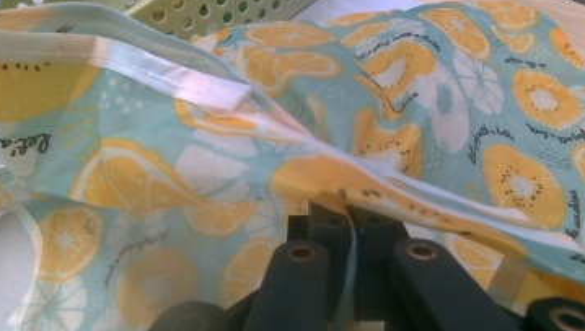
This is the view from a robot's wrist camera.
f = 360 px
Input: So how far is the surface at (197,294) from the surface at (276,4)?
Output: 22.2 centimeters
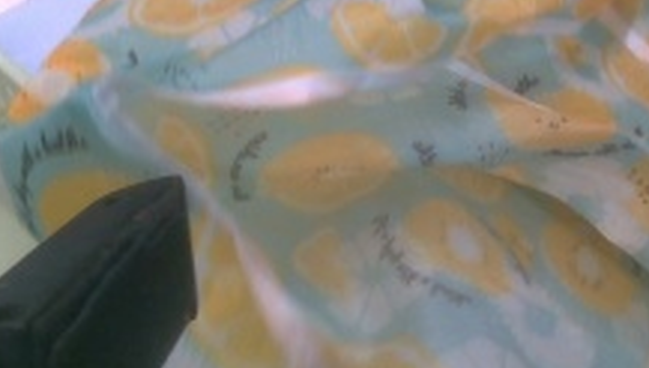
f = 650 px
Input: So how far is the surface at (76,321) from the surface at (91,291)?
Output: 0.4 centimeters
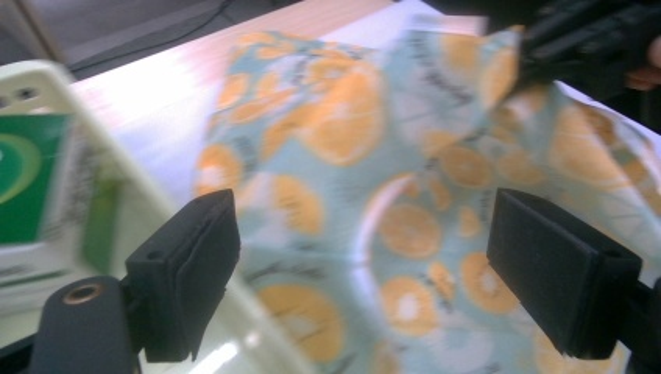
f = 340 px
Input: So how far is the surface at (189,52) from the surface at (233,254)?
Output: 38.1 centimeters
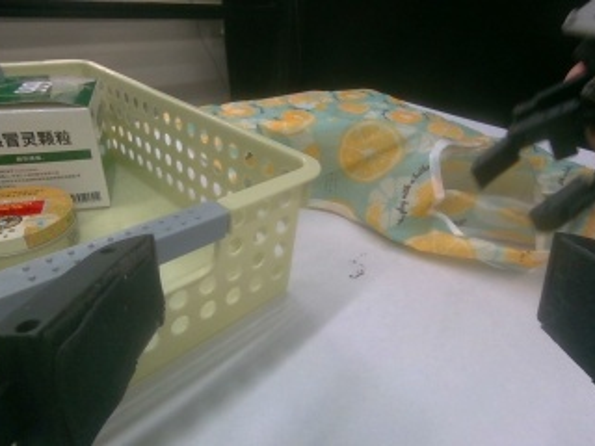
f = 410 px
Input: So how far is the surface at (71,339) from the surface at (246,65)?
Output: 169.1 centimeters
